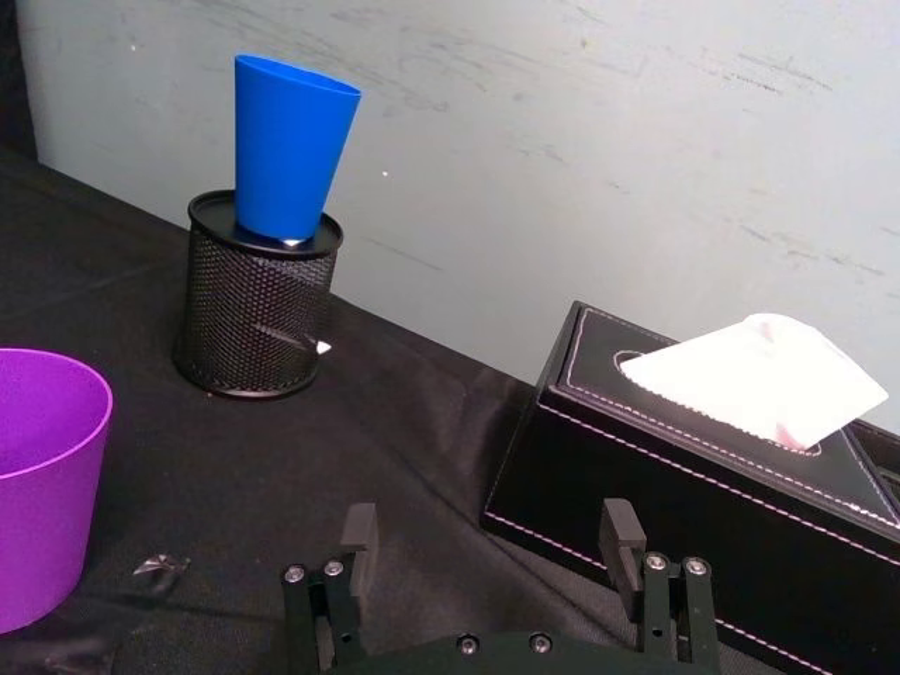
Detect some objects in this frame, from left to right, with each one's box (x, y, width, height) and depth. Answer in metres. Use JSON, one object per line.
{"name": "purple plastic cup", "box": [0, 349, 112, 285], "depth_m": 0.200}
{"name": "black mesh pen holder", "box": [173, 190, 170, 209], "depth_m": 0.294}
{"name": "blue plastic cup", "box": [235, 55, 126, 185], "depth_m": 0.261}
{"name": "black leather tissue box", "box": [482, 304, 418, 371], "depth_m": 0.244}
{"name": "white tissue", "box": [620, 314, 267, 136], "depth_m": 0.293}

